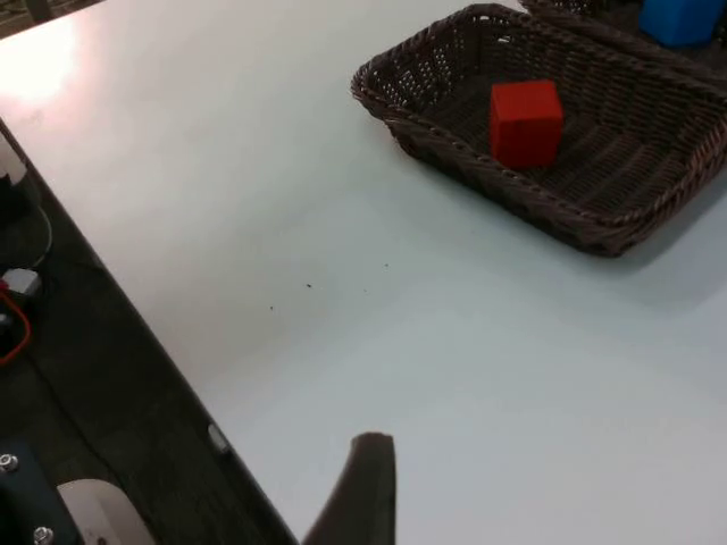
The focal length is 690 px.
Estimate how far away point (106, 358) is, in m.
1.626
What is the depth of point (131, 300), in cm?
53.7
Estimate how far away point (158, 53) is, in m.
0.784
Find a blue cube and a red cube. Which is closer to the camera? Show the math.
Blue cube: pixel (677, 23), depth: about 65.3 cm
Red cube: pixel (526, 110), depth: about 55.1 cm
Depths: 55.1 < 65.3
Answer: red cube
